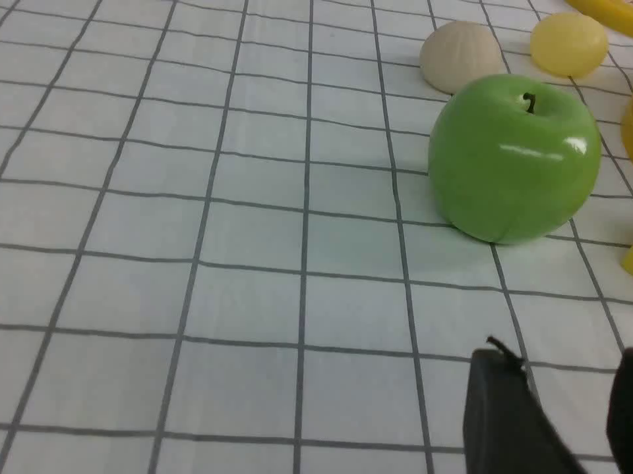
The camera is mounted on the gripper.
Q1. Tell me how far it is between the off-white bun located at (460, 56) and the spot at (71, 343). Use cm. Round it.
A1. 28cm.

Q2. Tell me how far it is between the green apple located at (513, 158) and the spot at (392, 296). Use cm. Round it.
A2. 8cm.

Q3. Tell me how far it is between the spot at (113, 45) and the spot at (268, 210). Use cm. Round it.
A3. 17cm.

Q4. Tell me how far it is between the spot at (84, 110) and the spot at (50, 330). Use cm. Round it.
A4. 14cm.

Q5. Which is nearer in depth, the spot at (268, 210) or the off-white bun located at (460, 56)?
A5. The spot at (268, 210).

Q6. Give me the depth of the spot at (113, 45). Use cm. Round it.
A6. 38cm.

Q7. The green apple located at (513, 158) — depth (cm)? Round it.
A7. 26cm.

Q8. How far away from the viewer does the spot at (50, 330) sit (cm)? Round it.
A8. 23cm.

